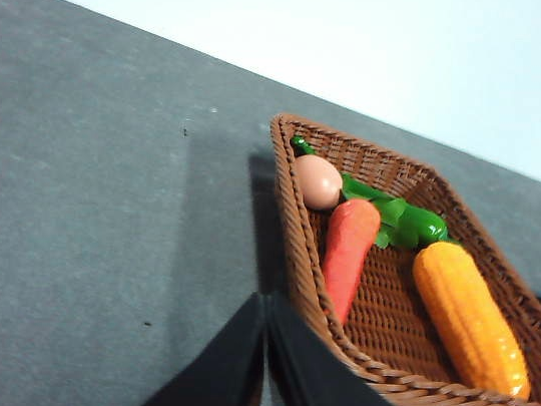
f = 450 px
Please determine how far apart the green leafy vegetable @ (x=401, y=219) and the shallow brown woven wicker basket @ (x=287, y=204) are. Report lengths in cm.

14.6

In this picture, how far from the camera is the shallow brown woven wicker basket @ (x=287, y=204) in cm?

31.2

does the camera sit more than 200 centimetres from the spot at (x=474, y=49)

No.

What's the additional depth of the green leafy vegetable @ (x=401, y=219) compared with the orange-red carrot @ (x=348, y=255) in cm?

8.3

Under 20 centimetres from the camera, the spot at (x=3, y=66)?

No.

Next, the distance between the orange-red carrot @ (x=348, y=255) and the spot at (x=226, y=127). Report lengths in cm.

25.7

